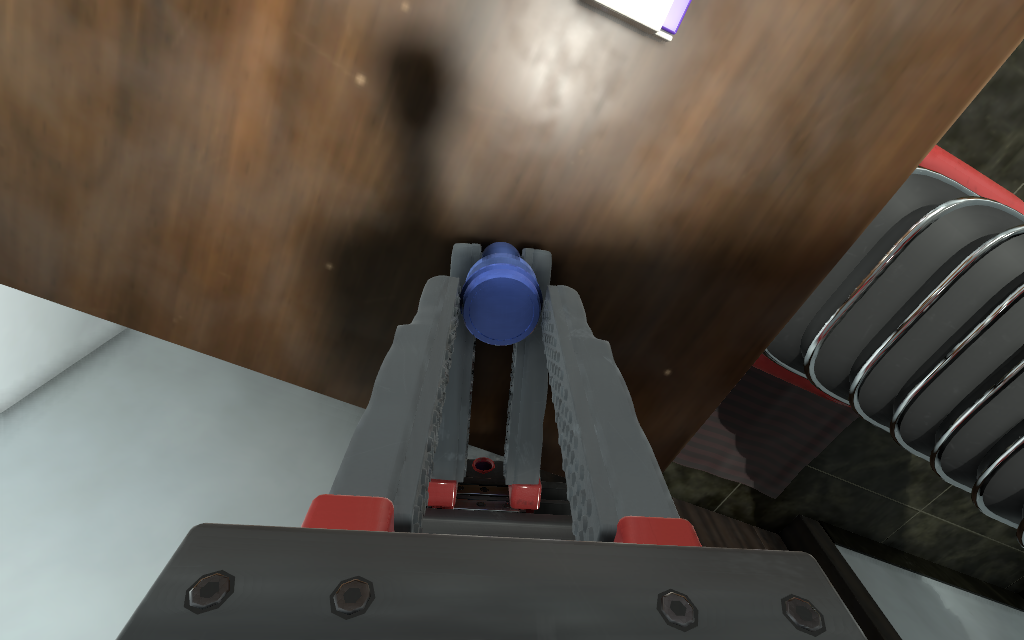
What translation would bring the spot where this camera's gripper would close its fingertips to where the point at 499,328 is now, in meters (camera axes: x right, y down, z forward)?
(-0.001, 0.009, -0.003)

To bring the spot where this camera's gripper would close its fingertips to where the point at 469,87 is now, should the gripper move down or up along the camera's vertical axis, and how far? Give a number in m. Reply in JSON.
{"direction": "up", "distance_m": 0.081}

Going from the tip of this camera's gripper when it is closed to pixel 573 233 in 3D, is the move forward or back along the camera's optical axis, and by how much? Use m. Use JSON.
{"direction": "forward", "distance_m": 0.036}

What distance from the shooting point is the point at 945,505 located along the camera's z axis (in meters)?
1.378

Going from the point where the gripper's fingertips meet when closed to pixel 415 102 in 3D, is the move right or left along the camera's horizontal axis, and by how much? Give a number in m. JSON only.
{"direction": "left", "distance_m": 0.033}

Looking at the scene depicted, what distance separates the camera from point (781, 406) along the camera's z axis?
1190 mm

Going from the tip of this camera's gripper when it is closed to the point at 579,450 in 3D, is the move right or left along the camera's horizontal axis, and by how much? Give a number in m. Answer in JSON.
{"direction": "right", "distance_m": 0.017}

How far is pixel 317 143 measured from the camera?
185 millimetres

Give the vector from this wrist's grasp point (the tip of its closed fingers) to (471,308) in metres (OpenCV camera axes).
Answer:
(-0.010, 0.002, -0.007)

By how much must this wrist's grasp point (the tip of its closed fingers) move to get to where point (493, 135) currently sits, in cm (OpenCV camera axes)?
(-0.4, -6.6, 1.7)

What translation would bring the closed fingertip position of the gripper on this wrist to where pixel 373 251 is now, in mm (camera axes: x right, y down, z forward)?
(-57, -24, 38)

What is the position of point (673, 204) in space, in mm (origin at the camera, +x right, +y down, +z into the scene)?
(68, -49, 199)

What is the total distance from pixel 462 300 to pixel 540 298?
0.090 ft

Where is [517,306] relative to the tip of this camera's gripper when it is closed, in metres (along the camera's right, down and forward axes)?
(0.006, 0.002, -0.007)

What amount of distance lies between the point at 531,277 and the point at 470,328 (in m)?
0.028

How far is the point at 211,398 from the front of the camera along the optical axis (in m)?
0.812

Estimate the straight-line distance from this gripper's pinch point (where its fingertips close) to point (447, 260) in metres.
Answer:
0.051

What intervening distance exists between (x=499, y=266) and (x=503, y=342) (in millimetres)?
27

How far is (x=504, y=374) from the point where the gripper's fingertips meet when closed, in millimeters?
76

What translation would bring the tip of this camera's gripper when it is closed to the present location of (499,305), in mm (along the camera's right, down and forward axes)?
(-1, 1, -7)
